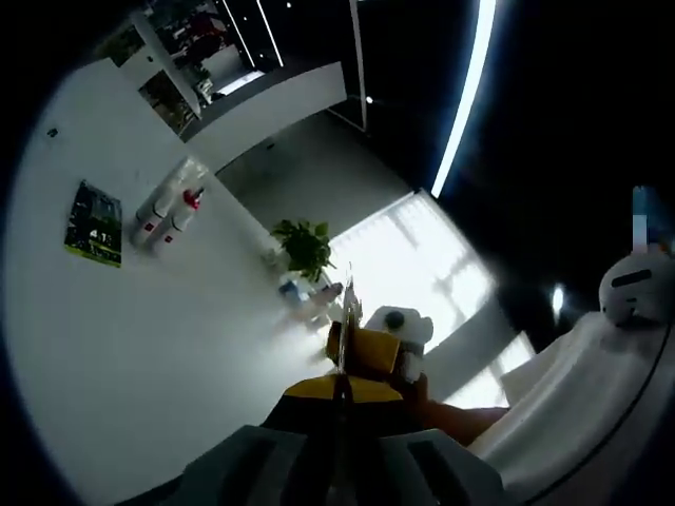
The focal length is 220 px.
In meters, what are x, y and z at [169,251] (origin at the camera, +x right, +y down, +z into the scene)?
(-0.381, -0.052, 0.370)

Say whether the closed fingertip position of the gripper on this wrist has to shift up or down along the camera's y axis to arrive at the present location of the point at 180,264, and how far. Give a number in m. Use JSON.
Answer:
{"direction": "up", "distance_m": 0.076}

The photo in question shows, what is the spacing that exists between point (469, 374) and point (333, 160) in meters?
3.395

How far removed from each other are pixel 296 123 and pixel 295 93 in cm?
119.4

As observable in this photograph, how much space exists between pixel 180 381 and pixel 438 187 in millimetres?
2665

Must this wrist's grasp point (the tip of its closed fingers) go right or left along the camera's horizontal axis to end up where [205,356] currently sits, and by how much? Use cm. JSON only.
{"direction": "left", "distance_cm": 24.7}

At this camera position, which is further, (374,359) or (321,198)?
(321,198)

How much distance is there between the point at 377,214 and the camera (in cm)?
270.8

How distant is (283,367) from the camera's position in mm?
591

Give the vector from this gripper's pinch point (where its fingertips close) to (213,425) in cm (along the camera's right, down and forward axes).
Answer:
(-19.2, 17.1, 10.6)

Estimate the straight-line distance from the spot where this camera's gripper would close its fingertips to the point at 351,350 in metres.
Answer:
0.019

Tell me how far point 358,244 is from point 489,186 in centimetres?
172.6

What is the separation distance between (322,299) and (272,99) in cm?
246.6

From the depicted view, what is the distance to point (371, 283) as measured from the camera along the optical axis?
2530mm

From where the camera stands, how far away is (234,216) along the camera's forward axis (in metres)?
1.033

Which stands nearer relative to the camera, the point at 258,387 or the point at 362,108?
the point at 258,387

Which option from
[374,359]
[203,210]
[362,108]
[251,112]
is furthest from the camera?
[362,108]

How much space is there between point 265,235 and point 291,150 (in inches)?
85.65

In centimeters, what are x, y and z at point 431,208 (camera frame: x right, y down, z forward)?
(114.6, -89.4, 271.7)

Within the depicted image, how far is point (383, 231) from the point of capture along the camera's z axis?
266.8 cm

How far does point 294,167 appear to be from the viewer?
9.460 feet

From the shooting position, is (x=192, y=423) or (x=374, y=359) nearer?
(x=374, y=359)

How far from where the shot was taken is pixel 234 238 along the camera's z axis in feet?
2.795

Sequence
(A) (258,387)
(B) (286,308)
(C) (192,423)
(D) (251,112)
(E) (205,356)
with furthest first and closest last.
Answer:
1. (D) (251,112)
2. (B) (286,308)
3. (A) (258,387)
4. (E) (205,356)
5. (C) (192,423)

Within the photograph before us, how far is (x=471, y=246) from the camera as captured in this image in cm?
259.0

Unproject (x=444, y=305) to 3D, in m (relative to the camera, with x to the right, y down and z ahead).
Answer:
(1.168, 0.351, 2.441)

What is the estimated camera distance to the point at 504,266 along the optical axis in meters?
2.420
